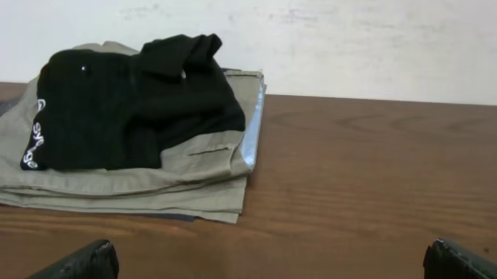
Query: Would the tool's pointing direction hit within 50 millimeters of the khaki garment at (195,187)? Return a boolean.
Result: false
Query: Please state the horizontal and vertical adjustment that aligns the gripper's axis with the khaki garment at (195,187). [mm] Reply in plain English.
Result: The alignment correction needed for the khaki garment at (195,187) in the tool frame is 77 millimeters to the left and 111 millimeters down.
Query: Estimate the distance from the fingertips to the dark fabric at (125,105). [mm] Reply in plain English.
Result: Right now, the dark fabric at (125,105) is 293 millimeters from the gripper tips.
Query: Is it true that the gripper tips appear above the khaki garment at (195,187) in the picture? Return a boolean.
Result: False.
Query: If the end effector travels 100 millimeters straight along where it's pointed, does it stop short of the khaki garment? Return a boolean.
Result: true
